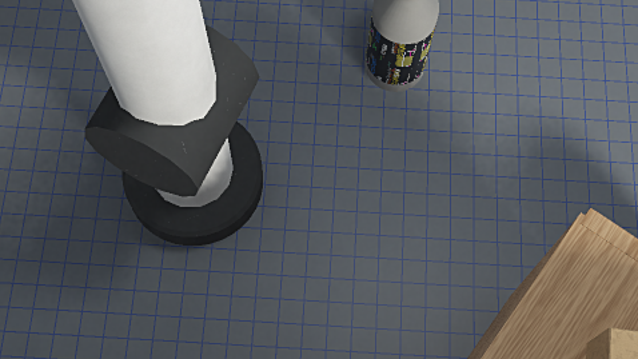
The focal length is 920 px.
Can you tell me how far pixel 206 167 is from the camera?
0.719 m

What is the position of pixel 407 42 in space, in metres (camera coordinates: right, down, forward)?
(0.081, -0.126, 0.846)

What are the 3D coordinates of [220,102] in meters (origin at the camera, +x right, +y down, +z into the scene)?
(-0.076, -0.060, 0.715)

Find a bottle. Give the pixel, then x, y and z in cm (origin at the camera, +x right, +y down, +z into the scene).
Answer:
[402,28], at (7.5, -13.5, 83.1)

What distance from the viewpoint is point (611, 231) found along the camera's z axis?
0.642m

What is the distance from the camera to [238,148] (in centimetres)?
87.5

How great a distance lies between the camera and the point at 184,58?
24.32 inches

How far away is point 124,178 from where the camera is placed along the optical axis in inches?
33.98

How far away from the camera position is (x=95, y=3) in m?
0.540

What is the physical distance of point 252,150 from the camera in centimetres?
87.5

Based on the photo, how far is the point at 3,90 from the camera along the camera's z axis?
932 mm
